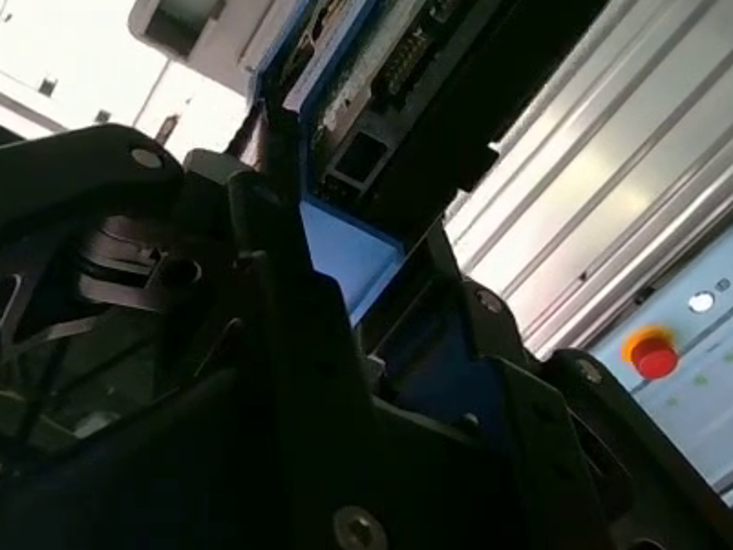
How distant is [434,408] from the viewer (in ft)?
0.378

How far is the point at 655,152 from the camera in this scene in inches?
19.97

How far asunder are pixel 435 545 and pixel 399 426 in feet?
0.053

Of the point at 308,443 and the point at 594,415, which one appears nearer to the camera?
the point at 308,443

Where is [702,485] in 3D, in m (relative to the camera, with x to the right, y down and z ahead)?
(0.047, 0.029, 0.109)

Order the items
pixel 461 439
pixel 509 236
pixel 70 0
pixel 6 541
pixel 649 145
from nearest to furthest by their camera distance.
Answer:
pixel 6 541 → pixel 461 439 → pixel 70 0 → pixel 649 145 → pixel 509 236

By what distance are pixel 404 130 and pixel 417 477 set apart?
6.2 cm

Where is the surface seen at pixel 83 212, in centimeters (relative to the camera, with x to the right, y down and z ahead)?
(-3.7, -0.8, 9.2)

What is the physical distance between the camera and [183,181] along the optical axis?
0.109 m

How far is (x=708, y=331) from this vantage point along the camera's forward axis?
55.1cm

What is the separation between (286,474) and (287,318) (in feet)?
0.076

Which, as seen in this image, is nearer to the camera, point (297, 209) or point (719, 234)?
point (297, 209)

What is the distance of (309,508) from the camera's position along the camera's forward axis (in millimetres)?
66

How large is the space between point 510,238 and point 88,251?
18.21 inches

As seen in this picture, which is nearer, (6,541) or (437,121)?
(6,541)

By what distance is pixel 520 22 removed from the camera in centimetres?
11.4

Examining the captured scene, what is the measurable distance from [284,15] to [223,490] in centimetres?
38.9

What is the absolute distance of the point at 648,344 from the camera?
0.540 metres

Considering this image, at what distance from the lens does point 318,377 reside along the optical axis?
8.1 cm

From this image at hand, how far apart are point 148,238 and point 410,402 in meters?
0.050

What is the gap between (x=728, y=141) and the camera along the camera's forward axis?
0.507 metres

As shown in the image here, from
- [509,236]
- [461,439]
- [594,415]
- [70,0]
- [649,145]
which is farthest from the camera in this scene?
[509,236]

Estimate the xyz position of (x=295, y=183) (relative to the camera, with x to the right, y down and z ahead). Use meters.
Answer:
(-0.012, -0.015, 0.121)
